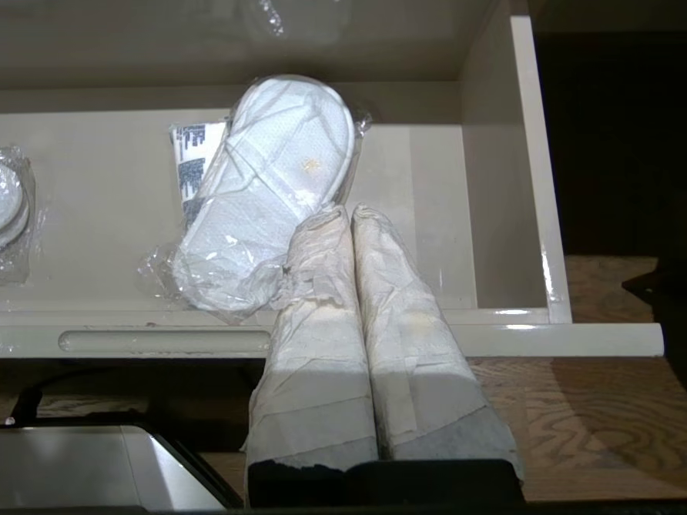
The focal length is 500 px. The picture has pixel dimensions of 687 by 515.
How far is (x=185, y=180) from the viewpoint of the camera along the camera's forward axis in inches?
17.86

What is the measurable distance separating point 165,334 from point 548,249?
0.257m

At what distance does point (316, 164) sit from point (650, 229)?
29.84 inches

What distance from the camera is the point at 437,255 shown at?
0.485 metres

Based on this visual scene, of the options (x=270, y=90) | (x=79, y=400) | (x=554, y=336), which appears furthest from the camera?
(x=79, y=400)

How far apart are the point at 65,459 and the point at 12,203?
0.991 feet

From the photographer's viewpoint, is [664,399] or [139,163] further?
[664,399]

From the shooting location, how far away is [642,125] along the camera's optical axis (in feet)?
3.179

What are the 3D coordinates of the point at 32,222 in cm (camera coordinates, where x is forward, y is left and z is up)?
(48.1, 31.7, 3.6)

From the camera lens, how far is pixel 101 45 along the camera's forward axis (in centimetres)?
46.6

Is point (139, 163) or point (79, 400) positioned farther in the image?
point (79, 400)

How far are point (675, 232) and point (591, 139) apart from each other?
0.220 m

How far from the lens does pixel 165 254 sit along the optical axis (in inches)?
18.83

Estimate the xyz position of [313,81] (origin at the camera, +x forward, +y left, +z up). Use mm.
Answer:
(454, 29, 162)

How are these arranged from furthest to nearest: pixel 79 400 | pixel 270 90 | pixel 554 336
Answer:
pixel 79 400 → pixel 270 90 → pixel 554 336

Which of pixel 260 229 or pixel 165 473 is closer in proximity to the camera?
pixel 260 229

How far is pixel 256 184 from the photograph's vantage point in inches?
15.77

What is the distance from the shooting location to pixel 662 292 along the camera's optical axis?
89.7cm

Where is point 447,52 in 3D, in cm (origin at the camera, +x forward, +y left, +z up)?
(49.5, -10.2, 20.3)

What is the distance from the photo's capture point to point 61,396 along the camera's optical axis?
804mm

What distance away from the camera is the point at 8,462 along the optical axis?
54.9cm

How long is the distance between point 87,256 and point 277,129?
231 millimetres

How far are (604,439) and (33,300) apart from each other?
0.851m
